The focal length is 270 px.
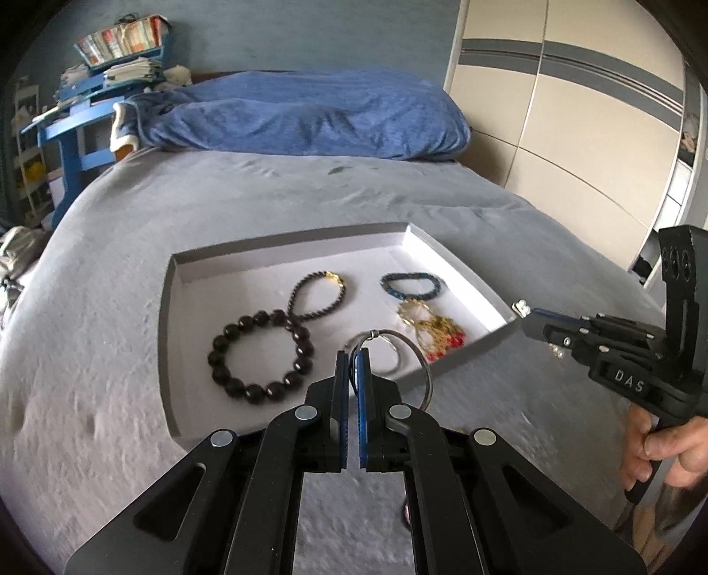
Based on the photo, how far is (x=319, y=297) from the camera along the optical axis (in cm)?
26.2

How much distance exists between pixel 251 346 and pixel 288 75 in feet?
3.919

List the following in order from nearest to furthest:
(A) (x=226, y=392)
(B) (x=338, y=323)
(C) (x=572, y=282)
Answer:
1. (A) (x=226, y=392)
2. (B) (x=338, y=323)
3. (C) (x=572, y=282)

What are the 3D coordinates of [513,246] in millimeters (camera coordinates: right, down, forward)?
(301, -87, 449)

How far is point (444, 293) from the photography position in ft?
0.972

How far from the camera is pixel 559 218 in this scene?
1074 millimetres

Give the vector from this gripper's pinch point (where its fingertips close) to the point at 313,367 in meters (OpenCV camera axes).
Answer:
(-0.030, 0.022, 0.070)

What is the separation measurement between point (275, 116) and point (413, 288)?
2.725ft

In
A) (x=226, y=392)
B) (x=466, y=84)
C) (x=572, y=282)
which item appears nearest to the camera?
(x=226, y=392)

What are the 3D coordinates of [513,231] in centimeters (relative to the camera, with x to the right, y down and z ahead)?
(35.1, -13.4, 51.7)

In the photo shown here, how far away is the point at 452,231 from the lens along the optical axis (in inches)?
17.74

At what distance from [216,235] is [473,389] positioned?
0.352 meters

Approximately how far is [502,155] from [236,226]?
5.326ft

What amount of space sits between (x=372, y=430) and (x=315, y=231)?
0.250 metres

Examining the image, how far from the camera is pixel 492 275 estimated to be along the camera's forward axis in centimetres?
35.1

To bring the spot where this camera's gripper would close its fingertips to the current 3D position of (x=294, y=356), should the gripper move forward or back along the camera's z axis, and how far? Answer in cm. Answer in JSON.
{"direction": "forward", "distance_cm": 7.4}

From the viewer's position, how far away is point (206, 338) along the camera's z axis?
202 millimetres

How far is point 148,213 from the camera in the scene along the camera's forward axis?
357mm

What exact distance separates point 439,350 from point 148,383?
242 millimetres

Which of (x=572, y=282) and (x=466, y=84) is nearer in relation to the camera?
(x=572, y=282)

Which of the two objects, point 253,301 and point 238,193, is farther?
point 238,193

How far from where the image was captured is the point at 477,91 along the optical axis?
4.397ft

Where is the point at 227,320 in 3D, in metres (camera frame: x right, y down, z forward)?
(-0.111, 0.025, 0.221)

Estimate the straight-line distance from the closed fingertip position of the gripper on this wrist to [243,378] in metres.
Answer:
0.099

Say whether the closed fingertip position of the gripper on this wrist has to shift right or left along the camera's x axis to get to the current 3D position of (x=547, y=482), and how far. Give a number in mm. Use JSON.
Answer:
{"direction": "right", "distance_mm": 48}

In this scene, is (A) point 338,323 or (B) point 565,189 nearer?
(A) point 338,323

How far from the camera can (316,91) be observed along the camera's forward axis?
87.5 centimetres
